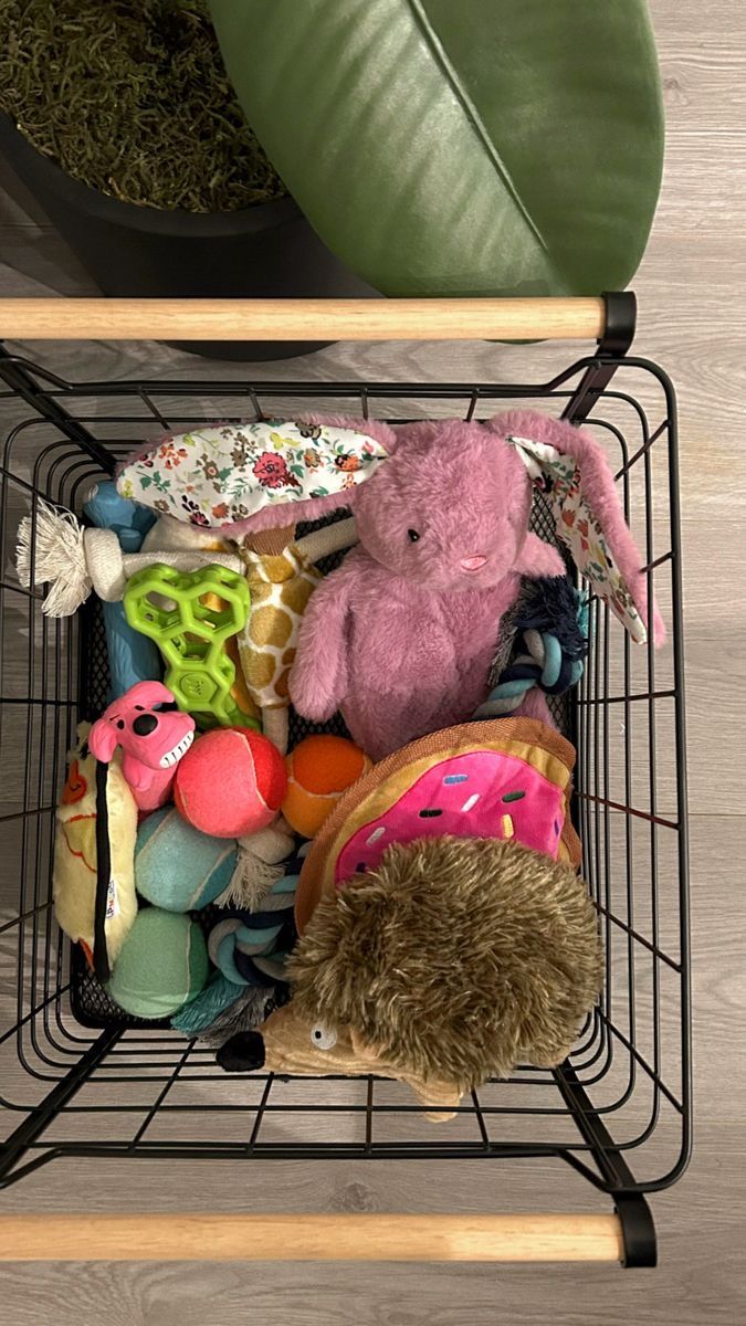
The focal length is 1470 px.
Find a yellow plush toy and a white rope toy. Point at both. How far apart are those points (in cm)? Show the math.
Yellow plush toy: at (84, 853), depth ~ 87.8 cm
White rope toy: at (91, 559), depth ~ 90.2 cm
Difference across the image ~ 17.7 cm
Depth difference = 90.2 - 87.8 = 2.4 cm
Distance = sqrt(difference across the image**2 + depth difference**2) = sqrt(17.7**2 + 2.4**2) = 17.9 cm
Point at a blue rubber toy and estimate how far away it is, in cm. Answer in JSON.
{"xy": [117, 624], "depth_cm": 91.8}
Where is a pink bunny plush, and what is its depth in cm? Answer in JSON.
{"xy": [410, 549], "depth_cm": 83.8}
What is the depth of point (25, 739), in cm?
102.0
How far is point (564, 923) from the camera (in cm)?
76.8
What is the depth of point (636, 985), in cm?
104.7
